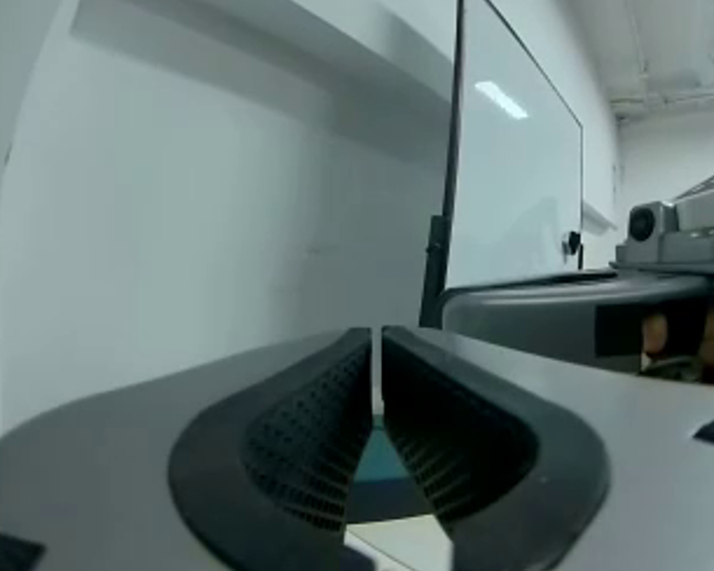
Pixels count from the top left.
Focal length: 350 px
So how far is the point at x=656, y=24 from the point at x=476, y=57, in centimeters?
It's about 285.5 cm.

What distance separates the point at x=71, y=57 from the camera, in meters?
The depth is 0.380 m.

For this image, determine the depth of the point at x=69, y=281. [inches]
Depth: 19.1 in.

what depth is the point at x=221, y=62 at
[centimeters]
The camera is 54.1 cm from the point at x=221, y=62.

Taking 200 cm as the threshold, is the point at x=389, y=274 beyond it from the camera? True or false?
False.

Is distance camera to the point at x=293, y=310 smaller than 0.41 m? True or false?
False.

